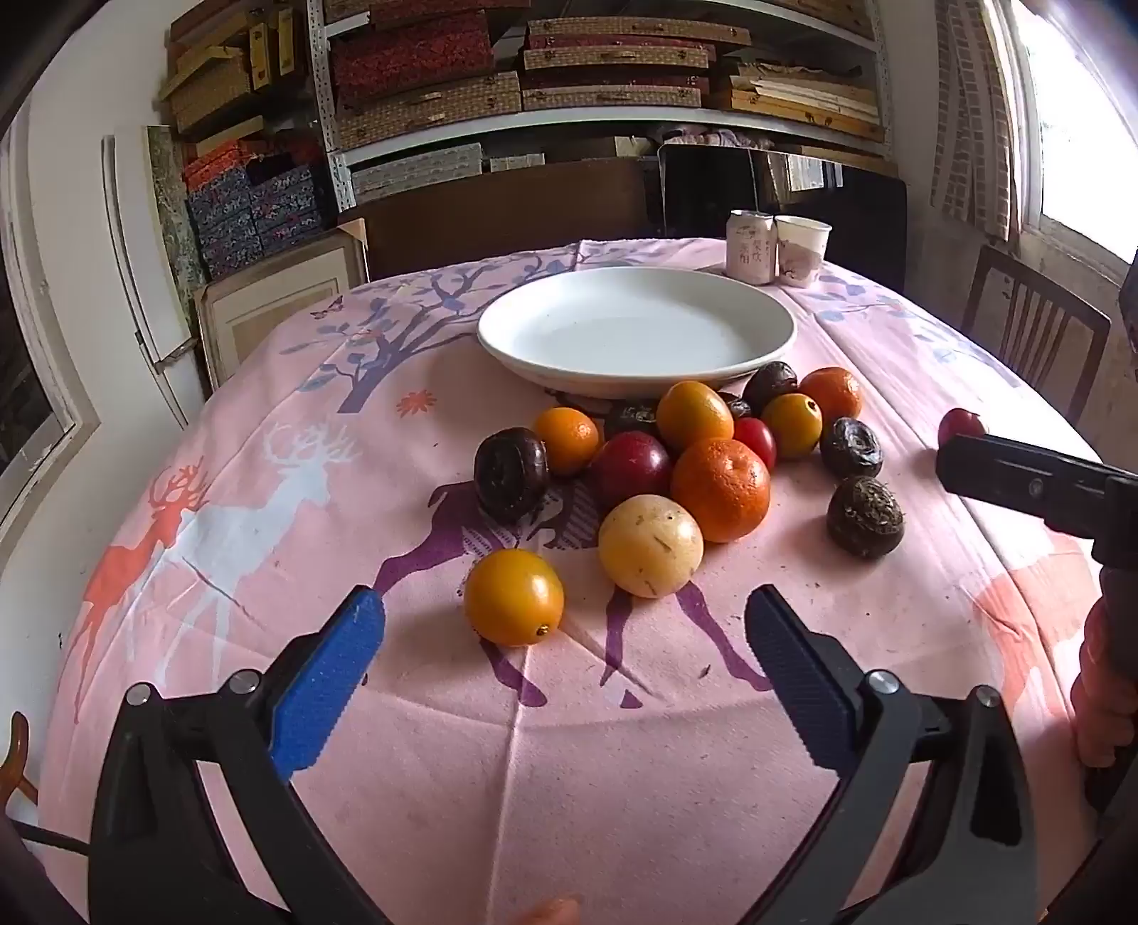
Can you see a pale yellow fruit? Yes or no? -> Yes.
